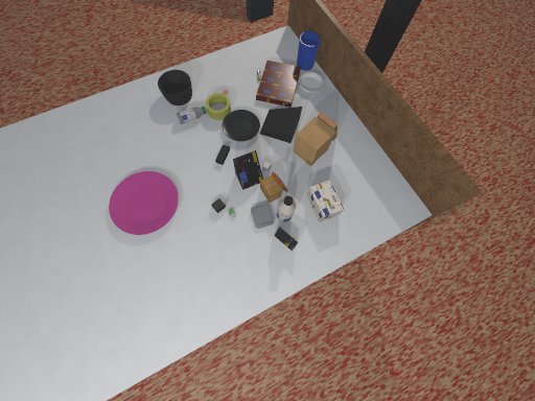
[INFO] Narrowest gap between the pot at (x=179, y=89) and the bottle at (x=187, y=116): 5 cm
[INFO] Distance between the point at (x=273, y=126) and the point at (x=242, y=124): 13 cm
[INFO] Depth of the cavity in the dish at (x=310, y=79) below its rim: 2 cm
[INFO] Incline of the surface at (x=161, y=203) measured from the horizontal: 3 deg
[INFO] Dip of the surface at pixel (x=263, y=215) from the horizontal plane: 1 deg
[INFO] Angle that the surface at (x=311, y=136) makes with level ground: 1 deg
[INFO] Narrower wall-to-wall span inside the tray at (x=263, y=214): 7 cm
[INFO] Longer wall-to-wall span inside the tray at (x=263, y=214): 8 cm
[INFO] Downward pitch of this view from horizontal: 70 deg
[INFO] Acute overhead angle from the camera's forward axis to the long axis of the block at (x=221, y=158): 15 deg
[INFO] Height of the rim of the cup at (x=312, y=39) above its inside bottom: 13 cm
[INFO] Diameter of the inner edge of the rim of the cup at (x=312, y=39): 8 cm
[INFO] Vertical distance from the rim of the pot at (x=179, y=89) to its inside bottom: 7 cm
